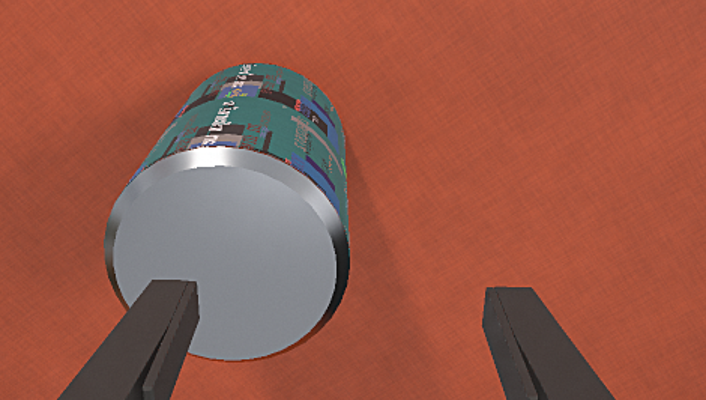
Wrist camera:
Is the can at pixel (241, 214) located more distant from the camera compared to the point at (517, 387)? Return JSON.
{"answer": true}
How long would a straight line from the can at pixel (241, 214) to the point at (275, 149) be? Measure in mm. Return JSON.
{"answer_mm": 21}
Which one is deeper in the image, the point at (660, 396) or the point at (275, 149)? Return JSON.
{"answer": "point at (660, 396)"}
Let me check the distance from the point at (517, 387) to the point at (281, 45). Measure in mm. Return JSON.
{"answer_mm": 198}
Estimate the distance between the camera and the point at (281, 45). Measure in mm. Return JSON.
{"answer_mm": 280}
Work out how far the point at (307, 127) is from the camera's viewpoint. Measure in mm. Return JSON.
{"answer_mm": 227}
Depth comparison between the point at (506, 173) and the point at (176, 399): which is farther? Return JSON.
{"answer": "point at (176, 399)"}
